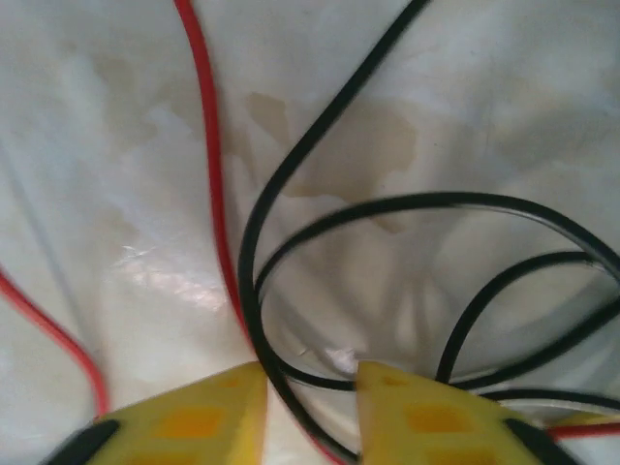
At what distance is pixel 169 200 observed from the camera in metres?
0.094

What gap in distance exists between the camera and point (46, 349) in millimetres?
108

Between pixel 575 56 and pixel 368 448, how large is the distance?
0.307 ft

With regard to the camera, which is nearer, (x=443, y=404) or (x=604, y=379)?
(x=443, y=404)

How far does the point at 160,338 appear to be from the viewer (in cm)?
10.4

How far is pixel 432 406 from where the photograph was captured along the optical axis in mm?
70

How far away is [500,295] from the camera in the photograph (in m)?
0.094

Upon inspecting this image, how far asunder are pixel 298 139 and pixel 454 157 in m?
0.036

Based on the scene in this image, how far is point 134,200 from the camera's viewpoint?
0.094 m

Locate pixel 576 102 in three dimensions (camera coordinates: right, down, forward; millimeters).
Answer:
(58, -29, 82)

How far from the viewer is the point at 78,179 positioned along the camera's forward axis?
3.70 inches

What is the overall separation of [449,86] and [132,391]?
0.116 metres

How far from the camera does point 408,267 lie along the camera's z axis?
9.4 cm

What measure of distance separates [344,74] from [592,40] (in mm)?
52

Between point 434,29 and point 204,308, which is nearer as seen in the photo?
point 434,29

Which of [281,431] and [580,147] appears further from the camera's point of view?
[281,431]

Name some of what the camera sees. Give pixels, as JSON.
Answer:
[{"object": "black cable", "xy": [250, 262]}, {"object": "red cable", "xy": [211, 126]}]

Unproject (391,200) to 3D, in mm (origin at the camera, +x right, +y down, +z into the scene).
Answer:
(19, -9, 90)
